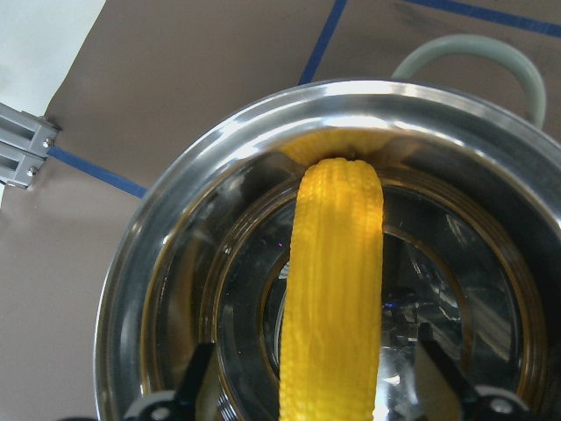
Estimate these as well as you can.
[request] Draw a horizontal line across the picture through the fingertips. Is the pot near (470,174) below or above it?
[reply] Above
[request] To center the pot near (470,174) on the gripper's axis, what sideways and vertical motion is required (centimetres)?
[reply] 7.9 centimetres to the right and 7.1 centimetres up
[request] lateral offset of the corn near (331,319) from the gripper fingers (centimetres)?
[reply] 1.0 centimetres to the right
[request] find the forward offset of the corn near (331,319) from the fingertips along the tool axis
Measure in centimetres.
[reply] Approximately 2.7 centimetres
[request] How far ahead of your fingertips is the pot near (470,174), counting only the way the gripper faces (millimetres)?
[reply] Approximately 44 millimetres
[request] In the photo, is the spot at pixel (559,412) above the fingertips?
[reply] No
